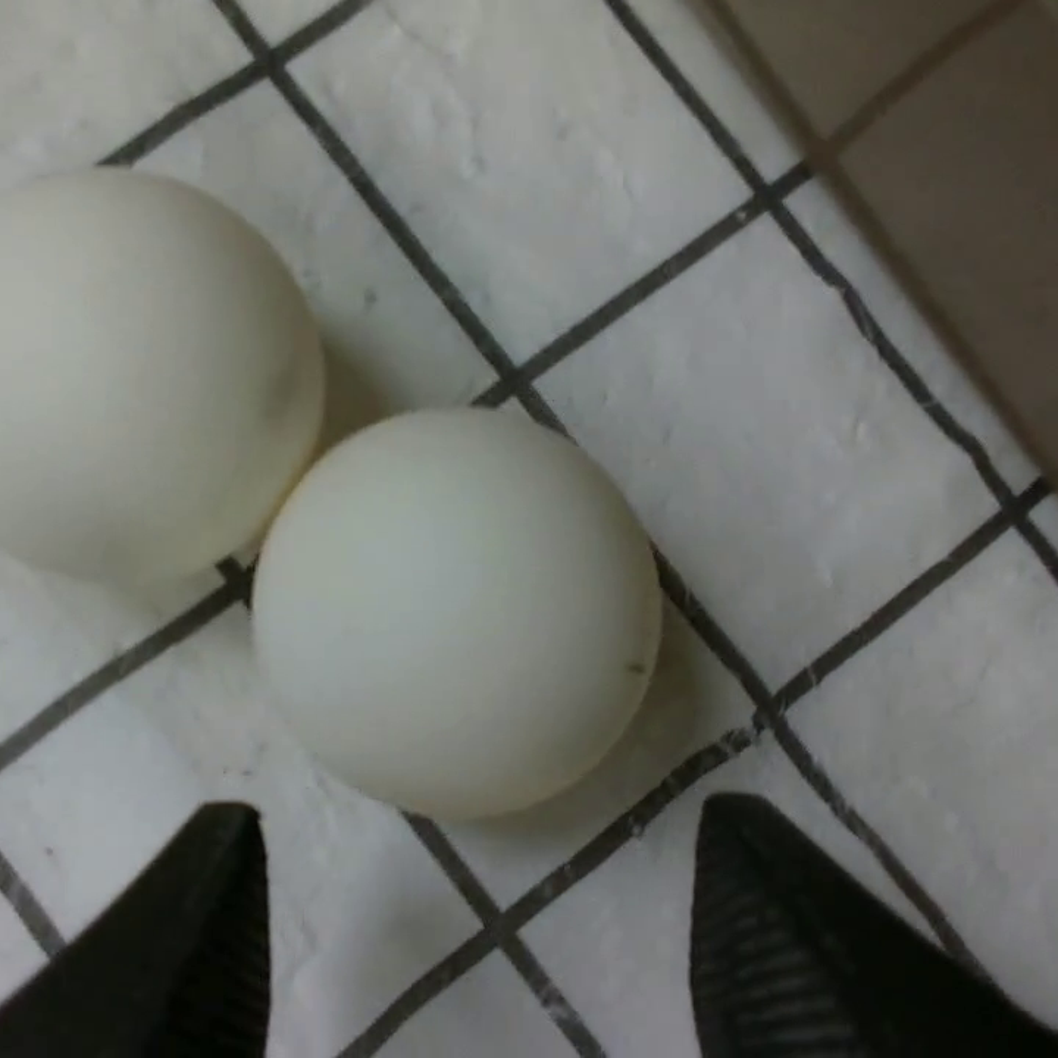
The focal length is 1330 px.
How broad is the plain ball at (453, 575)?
3.8 cm
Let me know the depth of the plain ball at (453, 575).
11.7 cm
